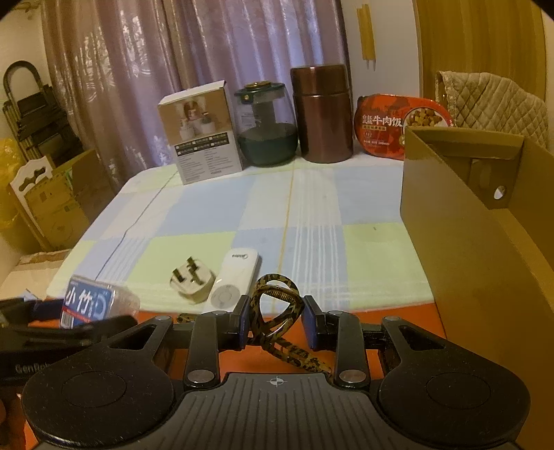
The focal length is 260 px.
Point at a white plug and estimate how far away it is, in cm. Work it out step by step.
Position in the image: (190, 278)
Endpoints: (180, 296), (206, 266)
Size in the image = √((206 - 180)² + (296 - 266)²) = 40 px
True size ≈ 4.6 cm
Distance from the camera = focal length × true size / size in the image = 260 × 4.6 / 40 = 29.9 cm
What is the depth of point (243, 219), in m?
0.39
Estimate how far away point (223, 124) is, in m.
0.45
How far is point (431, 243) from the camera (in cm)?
22.7
